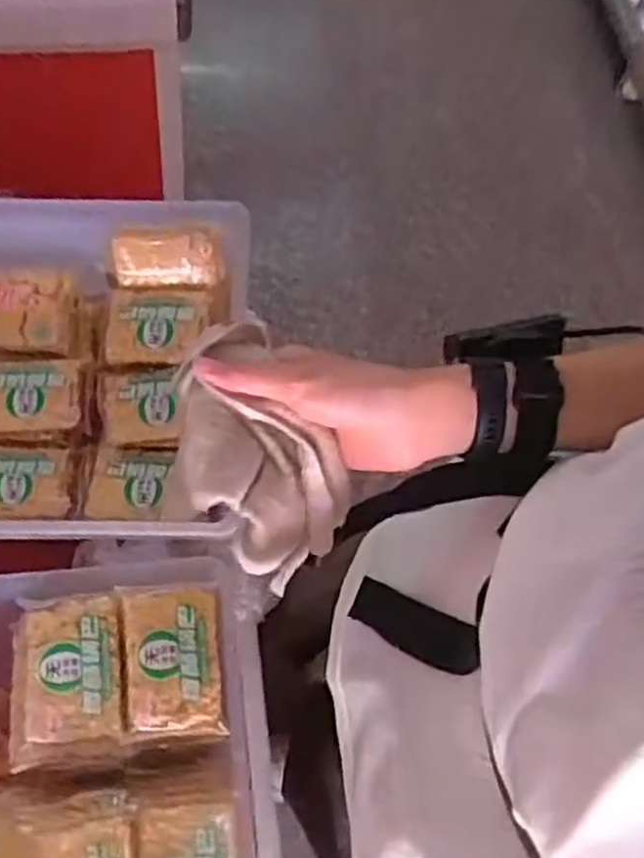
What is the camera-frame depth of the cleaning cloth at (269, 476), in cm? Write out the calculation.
Edges: (257, 322), (257, 577)
True size across the view ≈ 15.5 cm
Size in pixels = 577 - 322 = 255 px
Focal length ≈ 760 px
Distance = focal length * true size / size in pixels = 760 * 15.5 / 255 = 46.2 cm
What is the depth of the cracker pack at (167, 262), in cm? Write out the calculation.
Edges: (109, 258), (223, 258)
True size across the view ≈ 10.6 cm
Size in pixels = 223 - 109 = 114 px
Distance = focal length * true size / size in pixels = 760 * 10.6 / 114 = 70.7 cm
